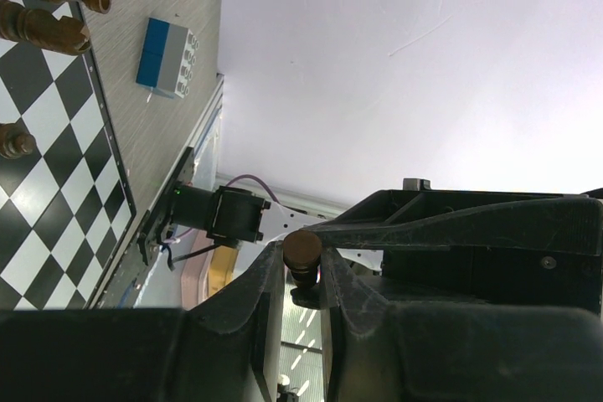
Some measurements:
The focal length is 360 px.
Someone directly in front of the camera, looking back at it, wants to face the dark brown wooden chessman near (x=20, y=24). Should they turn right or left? right
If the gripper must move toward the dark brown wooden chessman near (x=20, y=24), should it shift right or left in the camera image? left
